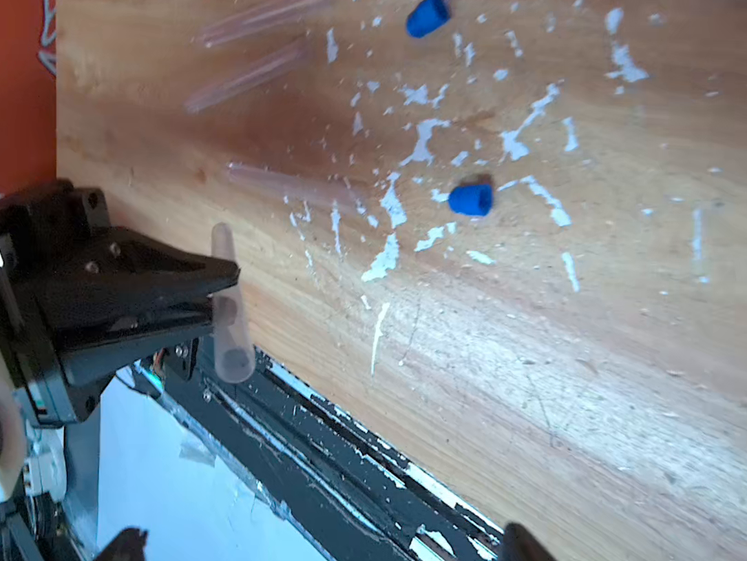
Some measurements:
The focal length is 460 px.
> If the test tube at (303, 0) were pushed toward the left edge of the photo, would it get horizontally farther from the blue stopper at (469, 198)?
yes
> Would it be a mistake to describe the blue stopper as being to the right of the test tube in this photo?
no
